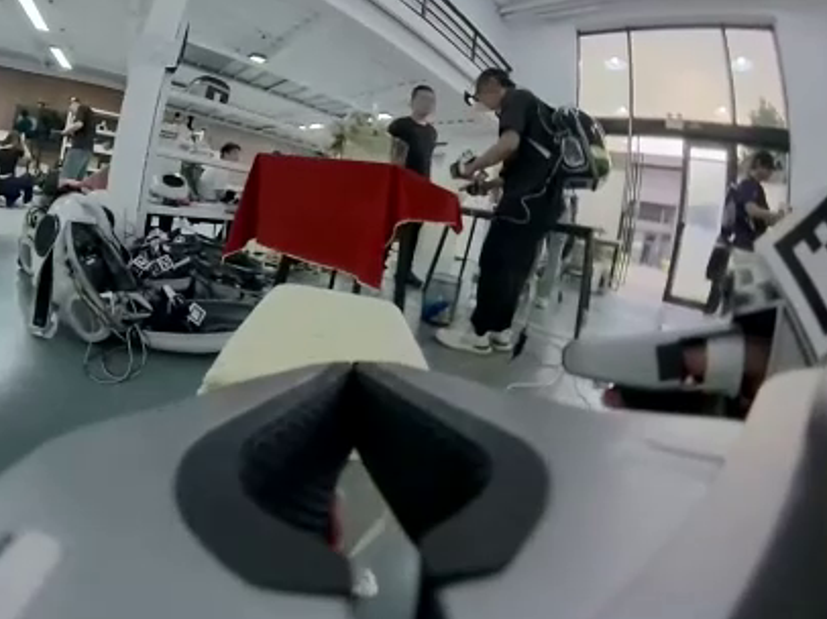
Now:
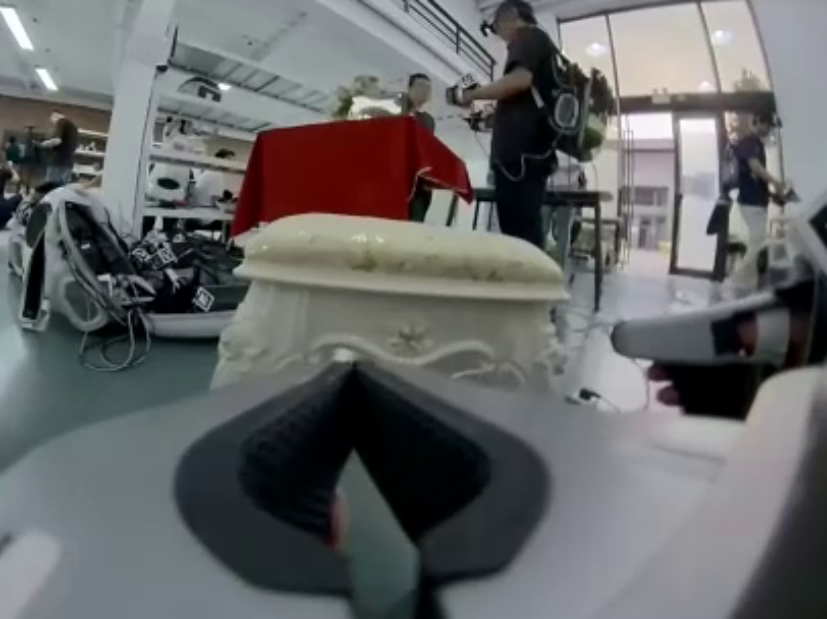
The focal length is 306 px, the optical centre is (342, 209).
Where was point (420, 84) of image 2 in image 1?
[424, 97]
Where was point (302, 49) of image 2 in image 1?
[315, 47]
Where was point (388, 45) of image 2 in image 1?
[400, 50]
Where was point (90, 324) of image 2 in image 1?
[94, 336]
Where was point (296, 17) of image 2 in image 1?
[310, 15]
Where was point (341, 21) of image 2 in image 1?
[354, 24]
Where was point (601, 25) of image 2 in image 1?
[622, 41]
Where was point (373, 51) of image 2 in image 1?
[386, 54]
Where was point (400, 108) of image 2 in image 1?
[389, 154]
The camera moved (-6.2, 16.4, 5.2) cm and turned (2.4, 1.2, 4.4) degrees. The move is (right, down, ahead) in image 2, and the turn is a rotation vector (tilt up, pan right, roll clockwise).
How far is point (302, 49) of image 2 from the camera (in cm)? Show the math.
Match in image 1: (315, 47)
Lens distortion: too large to triangulate
Estimated depth ≈ 345.2 cm
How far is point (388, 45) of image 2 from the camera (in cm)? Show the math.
Match in image 1: (400, 50)
Lens distortion: too large to triangulate
Estimated depth ≈ 312.0 cm
